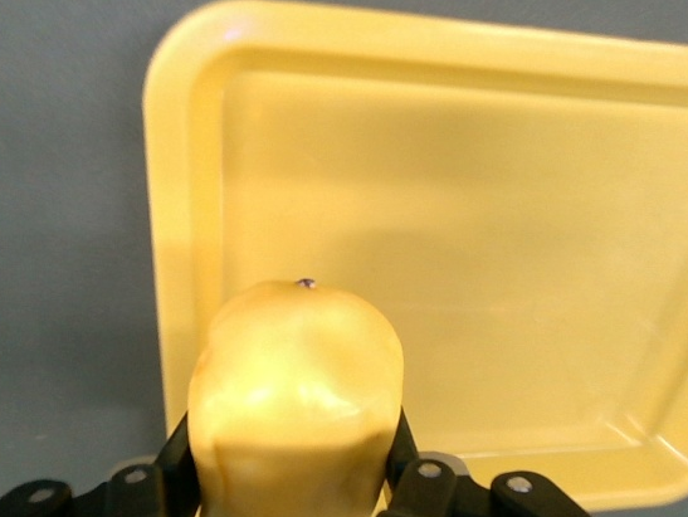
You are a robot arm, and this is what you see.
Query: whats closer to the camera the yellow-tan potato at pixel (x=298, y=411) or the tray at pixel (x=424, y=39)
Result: the yellow-tan potato
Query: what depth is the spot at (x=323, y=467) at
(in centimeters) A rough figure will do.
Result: 13 centimeters
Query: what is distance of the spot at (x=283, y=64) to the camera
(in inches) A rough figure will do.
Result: 7 inches
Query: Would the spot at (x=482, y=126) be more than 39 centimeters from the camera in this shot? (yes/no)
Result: no
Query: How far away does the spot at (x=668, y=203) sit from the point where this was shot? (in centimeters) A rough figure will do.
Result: 25 centimeters
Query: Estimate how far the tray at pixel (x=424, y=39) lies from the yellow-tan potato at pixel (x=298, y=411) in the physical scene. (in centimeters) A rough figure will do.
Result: 13 centimeters
